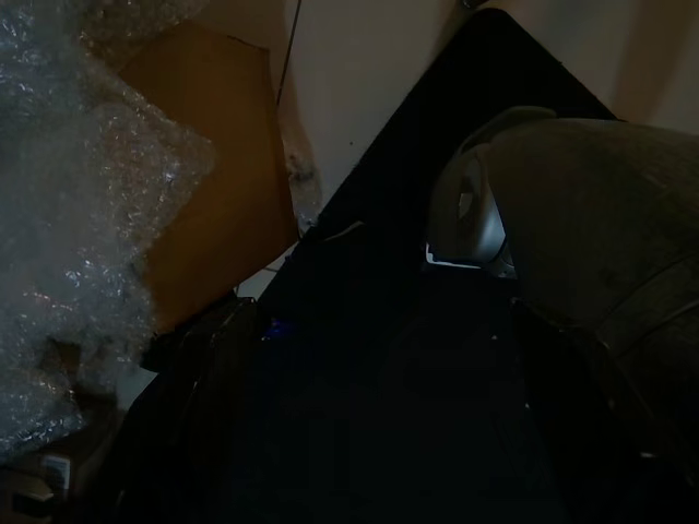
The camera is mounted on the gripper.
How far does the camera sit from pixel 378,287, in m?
0.637 metres
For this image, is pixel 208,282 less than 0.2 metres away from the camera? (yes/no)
no
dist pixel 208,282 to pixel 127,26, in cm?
19.6 centimetres
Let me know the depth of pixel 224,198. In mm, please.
408 millimetres
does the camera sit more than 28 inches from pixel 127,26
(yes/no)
no
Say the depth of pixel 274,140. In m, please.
0.490 metres
